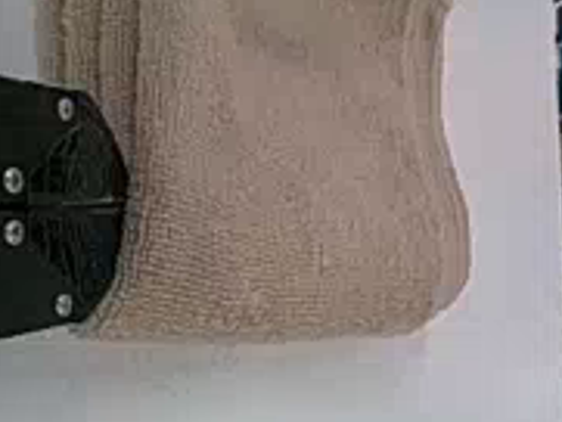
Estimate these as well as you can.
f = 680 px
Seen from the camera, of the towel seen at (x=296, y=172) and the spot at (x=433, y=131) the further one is the spot at (x=433, y=131).
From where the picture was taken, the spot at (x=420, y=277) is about 292 millimetres away.
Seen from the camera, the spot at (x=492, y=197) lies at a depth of 423 millimetres.
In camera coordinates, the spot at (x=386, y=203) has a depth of 288 millimetres.
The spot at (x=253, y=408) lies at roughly 253 millimetres from the camera.
